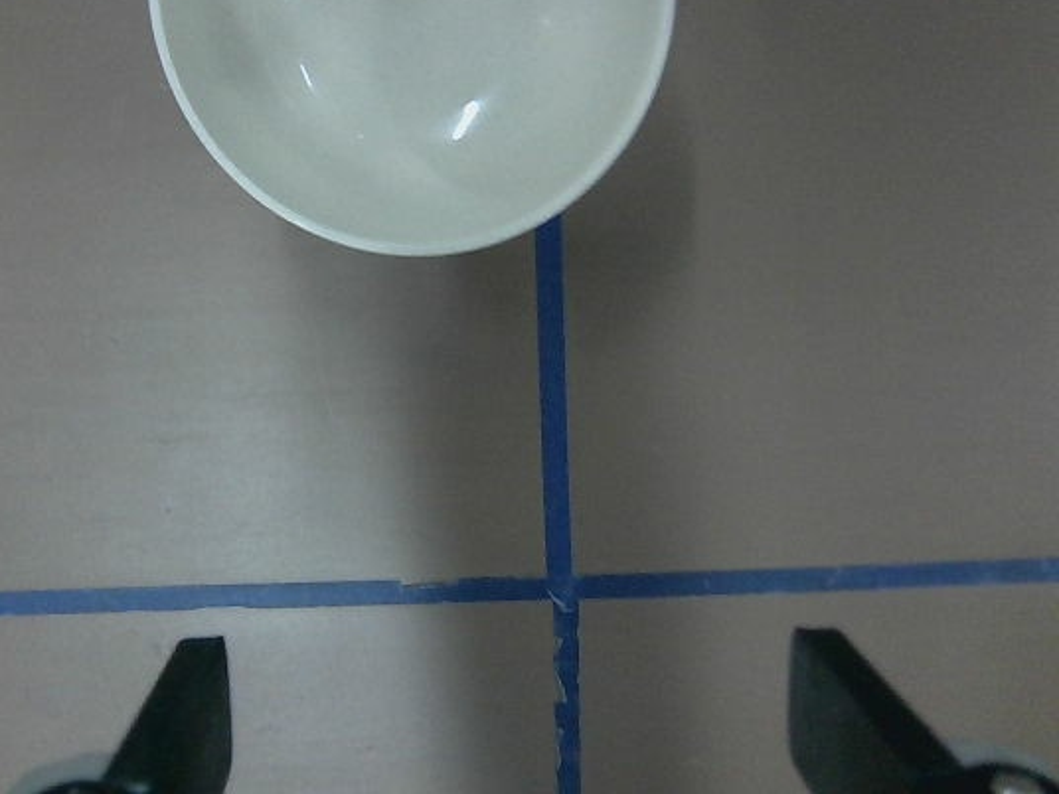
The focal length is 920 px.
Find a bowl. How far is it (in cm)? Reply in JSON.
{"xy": [411, 38], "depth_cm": 32.2}
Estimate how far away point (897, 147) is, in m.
0.334
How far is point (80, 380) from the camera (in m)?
0.348
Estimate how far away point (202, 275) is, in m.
0.342
